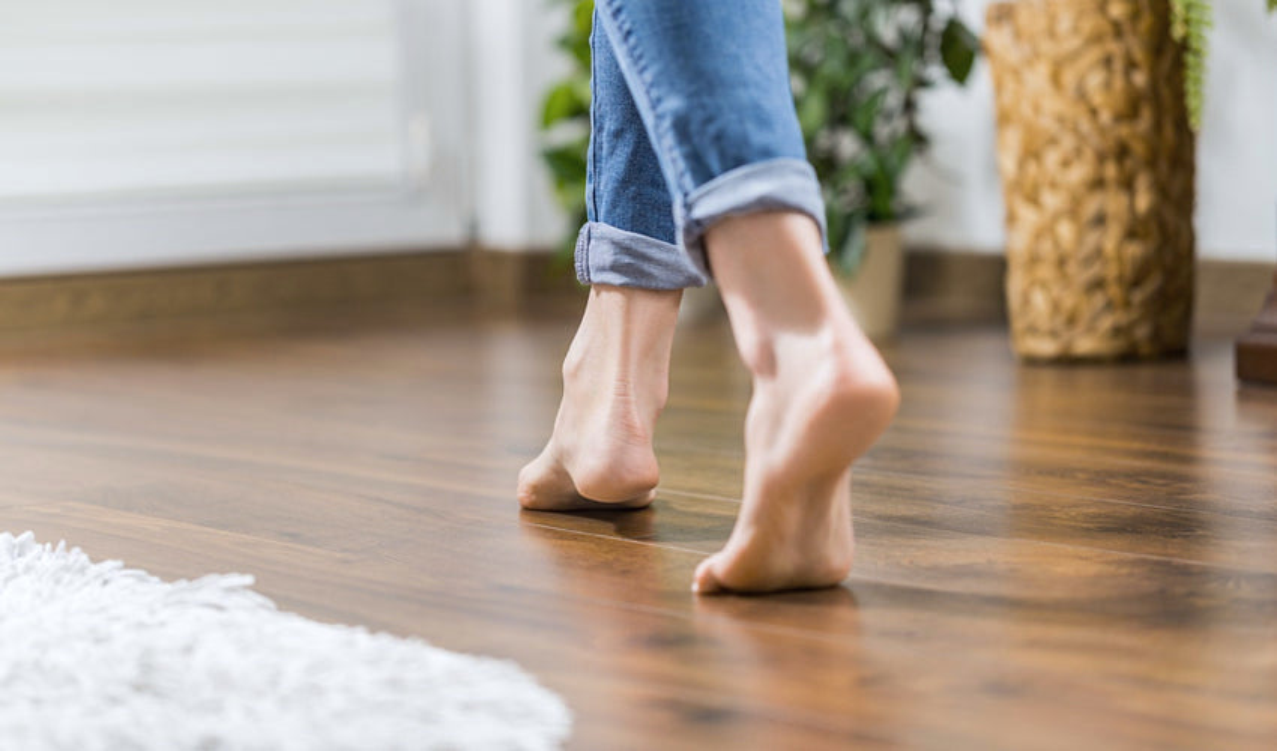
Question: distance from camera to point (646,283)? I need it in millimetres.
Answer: About 2113 millimetres.

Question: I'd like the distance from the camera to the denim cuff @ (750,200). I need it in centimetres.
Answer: About 174.9 centimetres.

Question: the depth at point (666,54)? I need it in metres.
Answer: About 1.770 metres.

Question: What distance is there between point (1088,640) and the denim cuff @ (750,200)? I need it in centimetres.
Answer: About 39.2 centimetres.

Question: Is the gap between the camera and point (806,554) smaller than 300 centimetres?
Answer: Yes.

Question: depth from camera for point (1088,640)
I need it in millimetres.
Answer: About 1726 millimetres.

